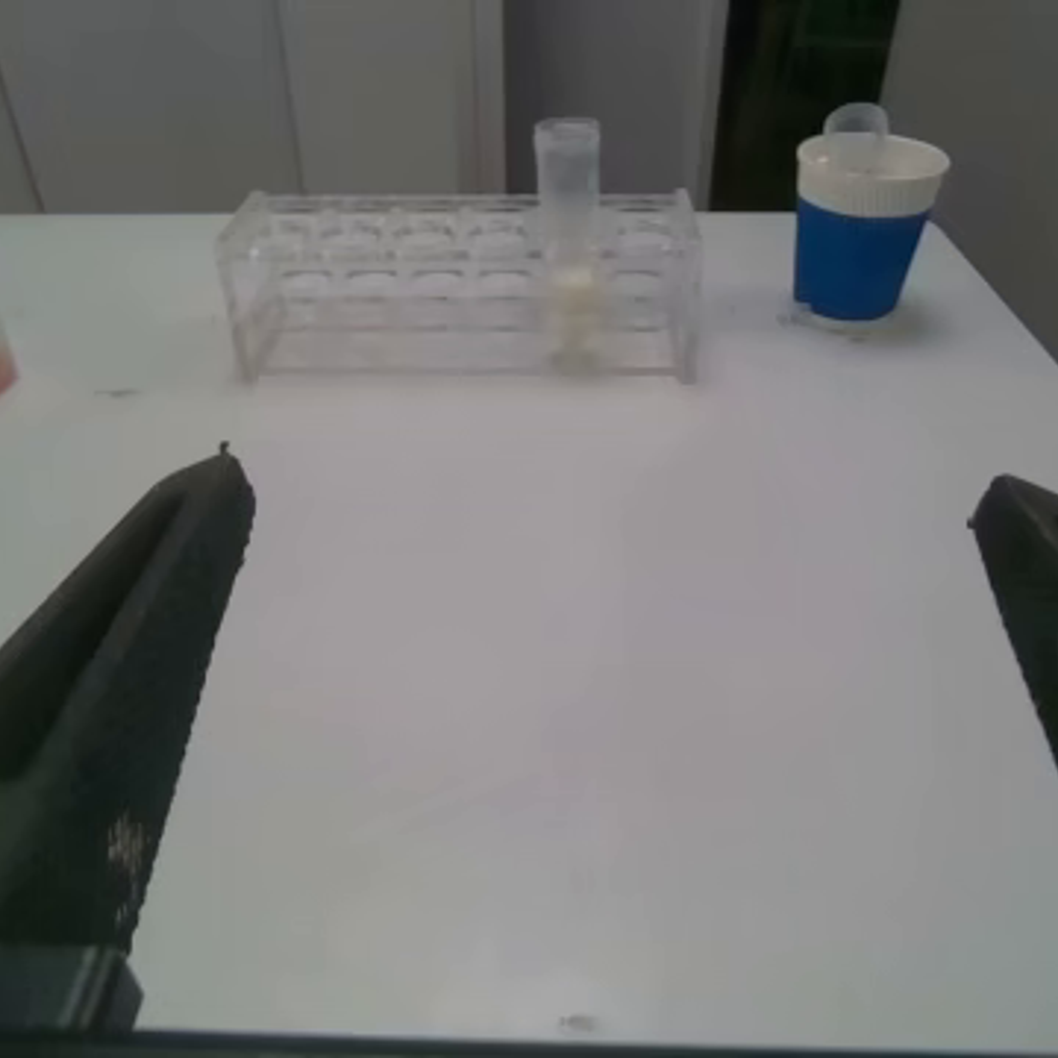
Estimate the distance between the camera and the cup near (871, 174). I need it in cm. Digits only. 49.6
Width across the cup near (871, 174), please. I need it in cm. Digits only. 6.8
